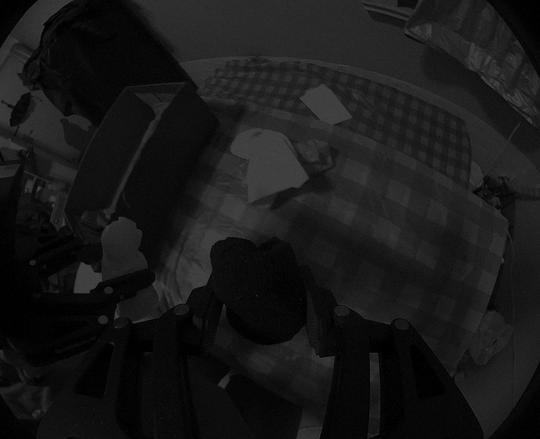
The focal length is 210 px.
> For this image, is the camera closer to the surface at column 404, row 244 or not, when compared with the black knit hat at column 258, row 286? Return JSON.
{"estimate": false}
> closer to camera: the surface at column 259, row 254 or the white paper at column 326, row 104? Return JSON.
{"estimate": "surface at column 259, row 254"}
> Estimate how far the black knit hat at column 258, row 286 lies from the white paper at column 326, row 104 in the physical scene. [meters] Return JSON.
{"estimate_m": 0.735}
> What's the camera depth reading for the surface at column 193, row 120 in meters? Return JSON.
{"estimate_m": 0.286}
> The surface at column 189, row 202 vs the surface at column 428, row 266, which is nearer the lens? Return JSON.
{"estimate": "surface at column 428, row 266"}
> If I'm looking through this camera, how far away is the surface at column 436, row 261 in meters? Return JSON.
{"estimate_m": 0.200}
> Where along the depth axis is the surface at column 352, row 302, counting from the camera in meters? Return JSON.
{"estimate_m": 0.227}
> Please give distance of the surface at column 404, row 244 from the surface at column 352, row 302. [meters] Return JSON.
{"estimate_m": 0.101}
